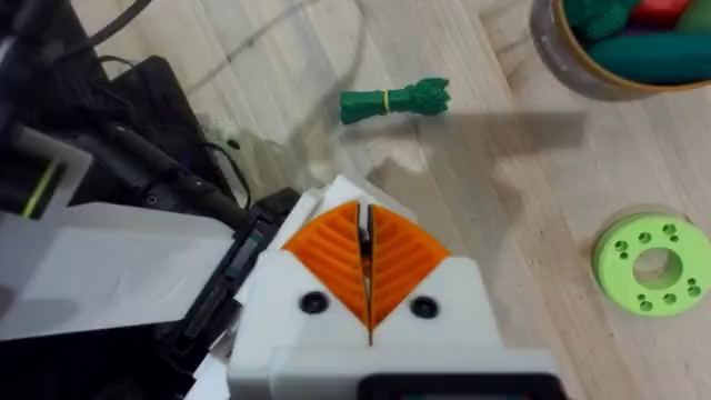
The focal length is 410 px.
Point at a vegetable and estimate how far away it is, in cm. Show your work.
Pixel: (394, 99)
Edges: (339, 106), (449, 94)
Size in the image = sqrt((449 - 339)**2 + (106 - 94)**2) = 111 px
Physical size ~ 9.7 cm
Distance from the camera = focal length * physical size / size in the image = 410 * 9.7 / 111 = 35.8 cm
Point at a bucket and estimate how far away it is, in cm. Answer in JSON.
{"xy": [578, 57], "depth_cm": 26.5}
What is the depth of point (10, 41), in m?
0.100
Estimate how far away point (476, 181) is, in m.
0.376
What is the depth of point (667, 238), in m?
0.336
